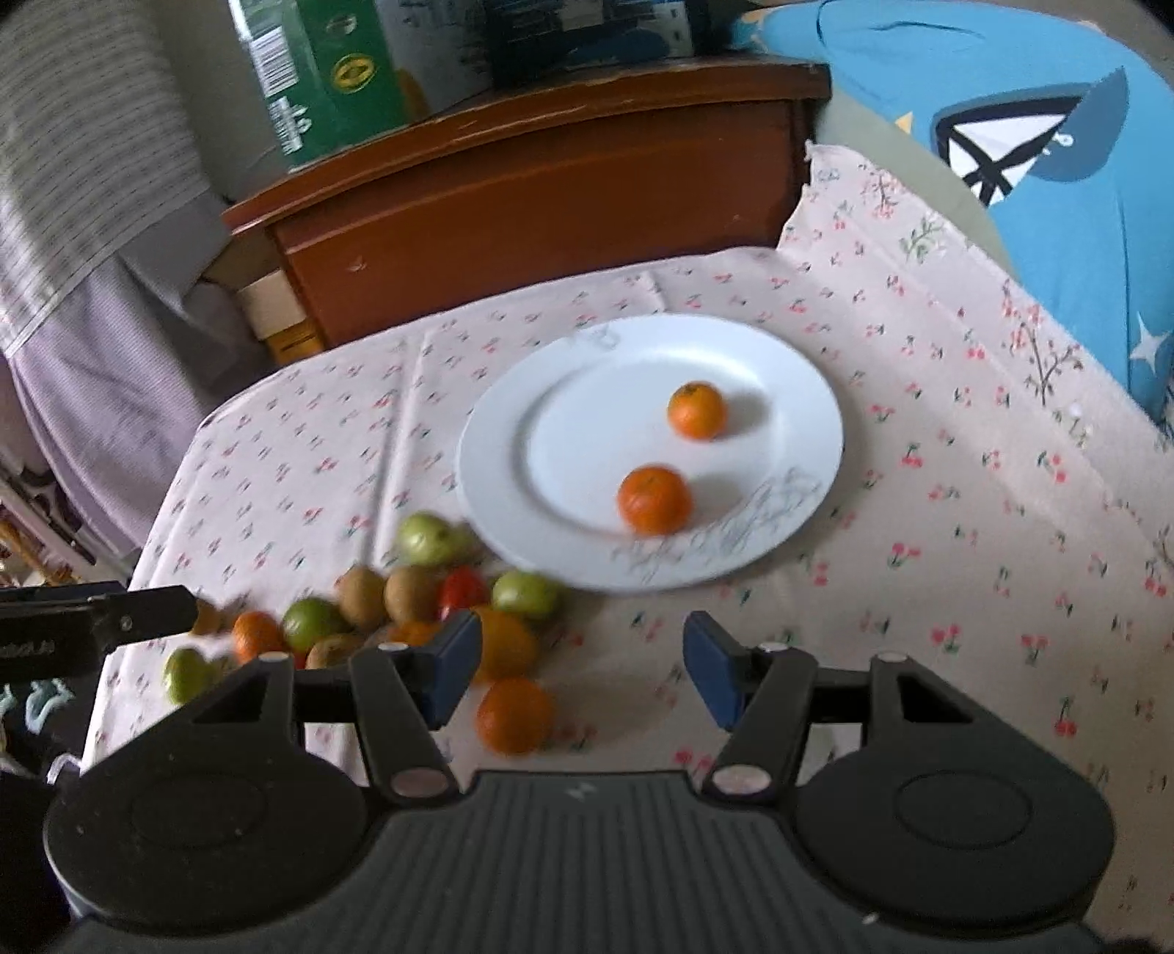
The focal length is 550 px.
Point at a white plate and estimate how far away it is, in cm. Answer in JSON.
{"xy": [572, 419], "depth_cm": 31.1}
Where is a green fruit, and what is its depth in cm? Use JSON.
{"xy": [312, 617], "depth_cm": 23.0}
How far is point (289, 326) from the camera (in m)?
0.564
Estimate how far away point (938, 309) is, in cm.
25.3
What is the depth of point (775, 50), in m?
0.345
